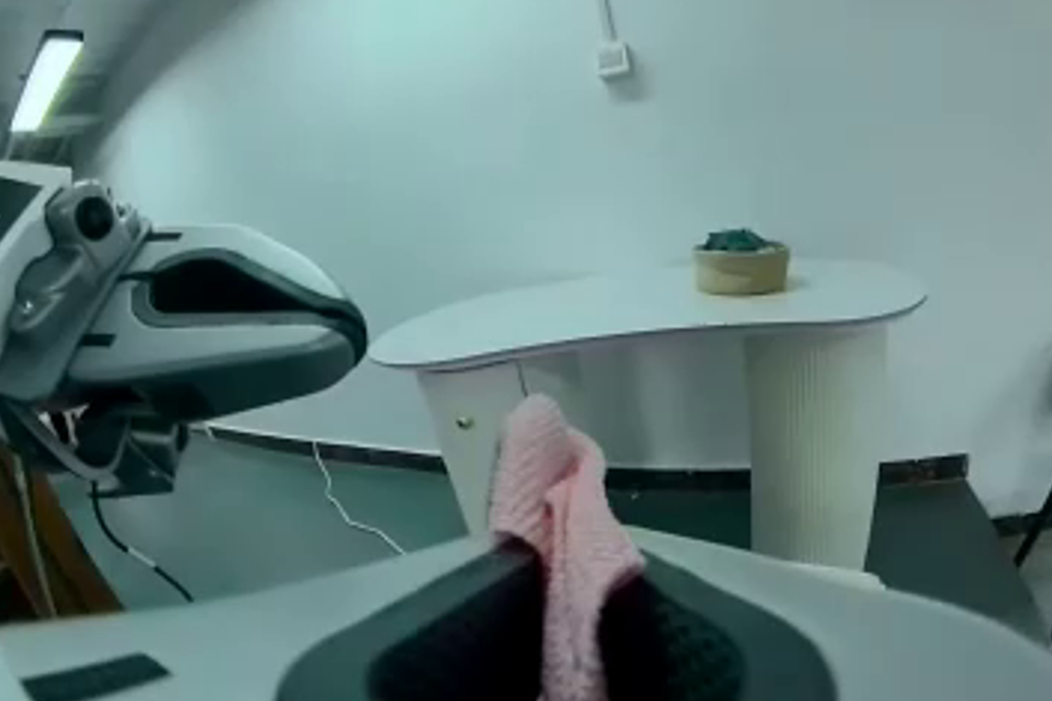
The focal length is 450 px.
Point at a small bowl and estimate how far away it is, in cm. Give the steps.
Pixel: (737, 263)
Endpoints: (695, 262), (788, 262)
Size in the image = 788 - 695 = 93 px
Actual size ≈ 18.2 cm
Distance from the camera = focal length * actual size / size in the image = 450 * 18.2 / 93 = 88.1 cm
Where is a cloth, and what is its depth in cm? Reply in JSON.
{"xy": [546, 463], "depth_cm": 11.3}
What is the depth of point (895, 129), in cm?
95.2
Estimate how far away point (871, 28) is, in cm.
90.1
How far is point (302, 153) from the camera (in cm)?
159.2
